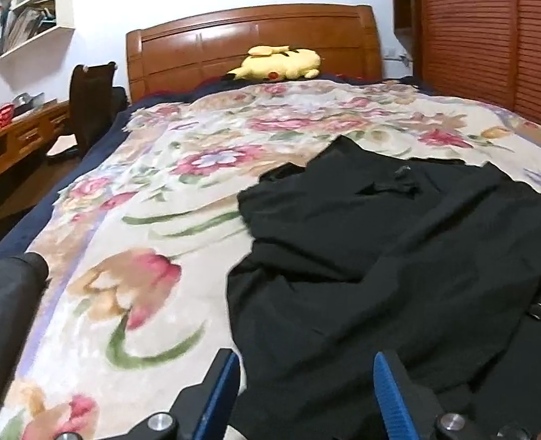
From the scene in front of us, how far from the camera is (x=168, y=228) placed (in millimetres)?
453

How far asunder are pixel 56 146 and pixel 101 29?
0.799m

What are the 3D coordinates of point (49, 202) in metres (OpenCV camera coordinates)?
(-0.531, -0.062, 0.672)

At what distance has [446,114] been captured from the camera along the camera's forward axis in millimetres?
879

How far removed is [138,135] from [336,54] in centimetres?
121.5

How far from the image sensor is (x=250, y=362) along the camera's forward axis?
0.701ft

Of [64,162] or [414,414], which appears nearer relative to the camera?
[414,414]

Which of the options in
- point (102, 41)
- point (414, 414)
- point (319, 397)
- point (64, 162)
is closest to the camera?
point (414, 414)

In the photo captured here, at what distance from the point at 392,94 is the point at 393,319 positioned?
1.319 m

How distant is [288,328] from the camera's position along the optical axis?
247mm

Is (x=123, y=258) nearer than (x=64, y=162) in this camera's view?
Yes

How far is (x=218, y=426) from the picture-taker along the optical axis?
3.15 inches

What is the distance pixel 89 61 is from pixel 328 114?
1545mm

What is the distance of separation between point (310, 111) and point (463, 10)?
2.876 ft

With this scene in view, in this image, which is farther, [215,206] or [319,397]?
[215,206]

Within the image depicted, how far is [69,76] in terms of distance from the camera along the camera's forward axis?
1653mm

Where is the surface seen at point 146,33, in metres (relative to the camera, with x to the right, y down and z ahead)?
(-0.728, -1.080, 1.605)

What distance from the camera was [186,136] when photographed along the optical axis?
965 mm

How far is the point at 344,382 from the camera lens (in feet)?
0.563

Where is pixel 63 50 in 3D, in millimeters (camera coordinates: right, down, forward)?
(-1284, -1085, 1566)

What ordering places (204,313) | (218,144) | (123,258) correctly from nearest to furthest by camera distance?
(204,313), (123,258), (218,144)

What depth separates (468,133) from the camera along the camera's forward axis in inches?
29.36

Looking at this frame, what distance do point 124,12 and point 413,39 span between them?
161.8 centimetres
